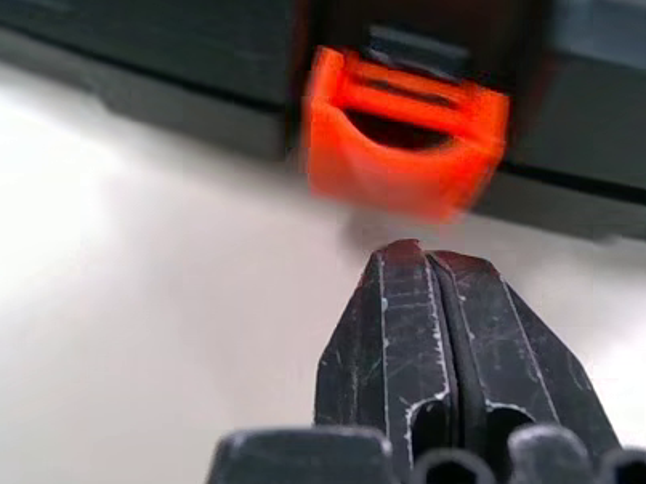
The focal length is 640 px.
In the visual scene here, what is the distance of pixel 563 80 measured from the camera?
0.089 metres

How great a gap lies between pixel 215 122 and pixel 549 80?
2.49 inches

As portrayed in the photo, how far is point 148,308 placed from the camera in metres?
0.123

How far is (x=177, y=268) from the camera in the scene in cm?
12.6

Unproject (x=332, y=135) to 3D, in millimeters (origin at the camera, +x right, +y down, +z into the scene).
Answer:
(2, -16, 97)

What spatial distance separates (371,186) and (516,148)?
25mm

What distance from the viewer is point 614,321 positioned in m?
0.130

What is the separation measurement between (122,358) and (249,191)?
40 millimetres

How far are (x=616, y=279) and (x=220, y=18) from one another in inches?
3.84

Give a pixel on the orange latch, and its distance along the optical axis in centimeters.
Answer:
(404, 151), 9.4 centimeters

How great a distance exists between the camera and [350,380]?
2.62 inches

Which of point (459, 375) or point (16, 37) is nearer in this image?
point (459, 375)

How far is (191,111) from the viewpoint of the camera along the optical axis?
122 millimetres

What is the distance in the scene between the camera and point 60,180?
0.130 m

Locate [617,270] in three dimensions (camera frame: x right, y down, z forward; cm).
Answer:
(6.5, 0.6, 13.5)

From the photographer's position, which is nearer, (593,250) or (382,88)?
(382,88)

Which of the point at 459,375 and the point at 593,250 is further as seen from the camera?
the point at 593,250

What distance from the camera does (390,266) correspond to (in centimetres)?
8.3
